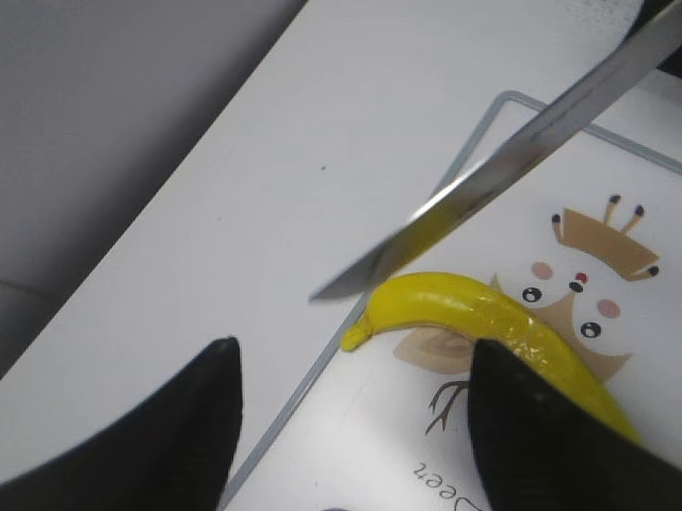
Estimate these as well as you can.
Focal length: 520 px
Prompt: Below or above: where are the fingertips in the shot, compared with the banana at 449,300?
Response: In the shot, the fingertips are below the banana at 449,300.

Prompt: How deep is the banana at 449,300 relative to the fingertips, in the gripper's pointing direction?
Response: Around 7.1 inches to go.

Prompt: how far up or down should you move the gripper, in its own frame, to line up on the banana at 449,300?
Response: Move the gripper 2.8 inches down.

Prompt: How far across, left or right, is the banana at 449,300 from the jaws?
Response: I'd say 2.4 inches right.

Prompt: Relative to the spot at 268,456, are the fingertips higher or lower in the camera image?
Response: In the camera image, the fingertips appear higher than the spot at 268,456.

